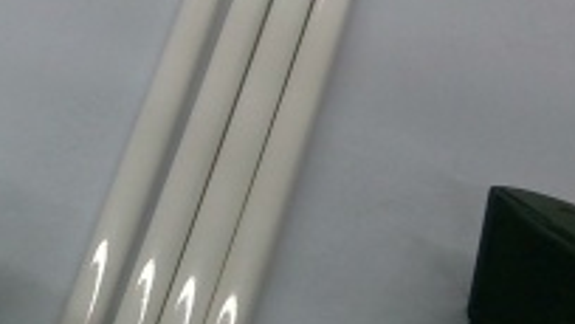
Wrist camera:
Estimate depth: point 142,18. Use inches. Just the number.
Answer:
5
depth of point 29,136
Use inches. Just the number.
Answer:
4
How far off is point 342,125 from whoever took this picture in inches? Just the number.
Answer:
5
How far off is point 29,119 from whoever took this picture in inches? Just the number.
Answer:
4
